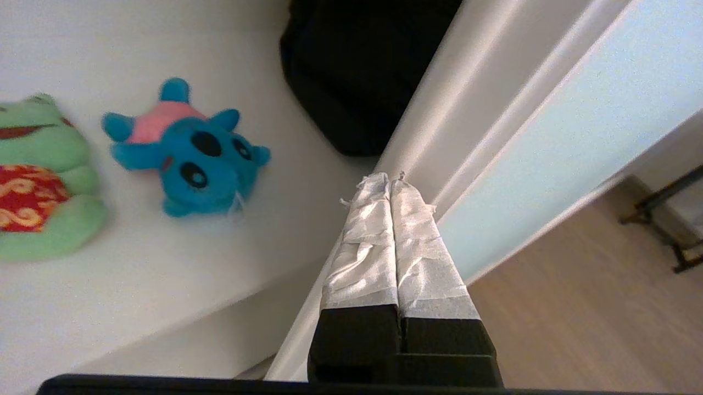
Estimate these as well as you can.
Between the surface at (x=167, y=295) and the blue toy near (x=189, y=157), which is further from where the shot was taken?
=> the blue toy near (x=189, y=157)
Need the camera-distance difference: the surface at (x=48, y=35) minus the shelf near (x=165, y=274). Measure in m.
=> 0.123 m
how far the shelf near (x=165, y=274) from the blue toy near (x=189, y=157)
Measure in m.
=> 0.135 m
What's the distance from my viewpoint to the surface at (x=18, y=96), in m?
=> 0.453 m
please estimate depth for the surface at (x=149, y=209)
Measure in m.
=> 0.408 m
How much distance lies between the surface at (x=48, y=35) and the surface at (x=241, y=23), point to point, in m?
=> 0.279 m
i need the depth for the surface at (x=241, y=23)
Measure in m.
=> 0.630 m
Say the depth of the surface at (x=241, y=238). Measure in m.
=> 0.422 m
